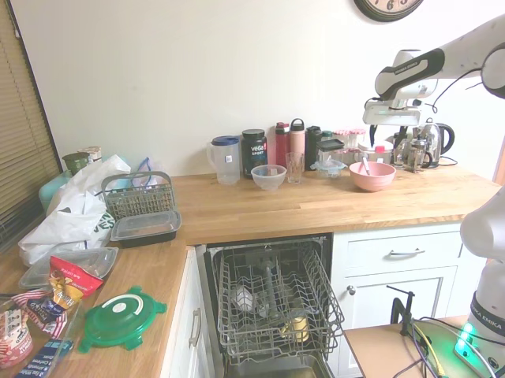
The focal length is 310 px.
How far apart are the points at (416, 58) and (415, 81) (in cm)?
5.7
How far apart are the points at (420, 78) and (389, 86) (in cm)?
10.5
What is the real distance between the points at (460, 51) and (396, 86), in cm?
18.3
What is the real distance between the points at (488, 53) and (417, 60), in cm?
16.7
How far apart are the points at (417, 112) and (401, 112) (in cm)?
5.4
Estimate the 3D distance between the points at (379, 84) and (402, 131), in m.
0.272
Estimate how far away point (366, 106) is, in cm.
108.8
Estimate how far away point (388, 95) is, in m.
0.919
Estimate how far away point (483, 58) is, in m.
0.670
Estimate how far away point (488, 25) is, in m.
0.651
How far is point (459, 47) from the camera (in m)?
0.711
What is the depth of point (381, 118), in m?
1.095
